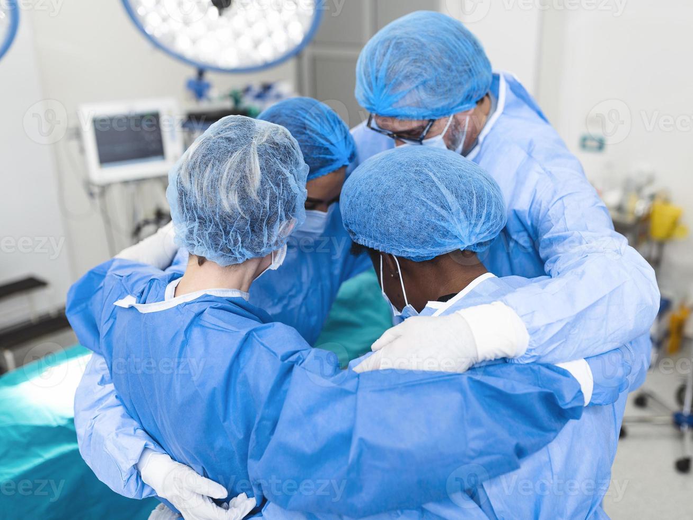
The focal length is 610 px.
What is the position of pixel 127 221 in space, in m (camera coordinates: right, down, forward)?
(-1.47, -0.26, 4.14)

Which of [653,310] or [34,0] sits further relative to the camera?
[34,0]

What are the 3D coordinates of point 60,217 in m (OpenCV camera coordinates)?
(-1.61, -0.24, 3.49)

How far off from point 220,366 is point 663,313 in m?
2.84

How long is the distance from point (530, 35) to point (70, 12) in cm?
259

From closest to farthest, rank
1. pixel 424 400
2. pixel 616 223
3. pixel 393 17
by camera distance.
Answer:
1. pixel 424 400
2. pixel 616 223
3. pixel 393 17

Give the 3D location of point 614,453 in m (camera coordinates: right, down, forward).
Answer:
(0.51, 0.37, 1.16)

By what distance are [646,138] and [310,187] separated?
243cm

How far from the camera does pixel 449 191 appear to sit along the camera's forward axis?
3.57ft

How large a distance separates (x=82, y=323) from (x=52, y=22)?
279 cm

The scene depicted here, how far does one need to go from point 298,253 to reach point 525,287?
30.1 inches

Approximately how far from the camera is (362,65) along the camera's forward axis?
4.88ft

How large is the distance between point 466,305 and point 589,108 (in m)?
2.73

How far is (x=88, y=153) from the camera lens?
3094mm

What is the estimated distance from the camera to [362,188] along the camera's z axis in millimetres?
1145

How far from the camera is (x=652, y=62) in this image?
3084 millimetres

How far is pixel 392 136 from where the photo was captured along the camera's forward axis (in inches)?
60.3

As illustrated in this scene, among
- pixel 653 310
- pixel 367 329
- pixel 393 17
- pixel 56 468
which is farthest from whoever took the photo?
pixel 393 17

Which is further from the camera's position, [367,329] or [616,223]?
[616,223]

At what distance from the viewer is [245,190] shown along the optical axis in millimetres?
1043

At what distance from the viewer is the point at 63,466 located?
5.33 feet

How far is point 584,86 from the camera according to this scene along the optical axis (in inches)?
133

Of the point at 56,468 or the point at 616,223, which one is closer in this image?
the point at 56,468
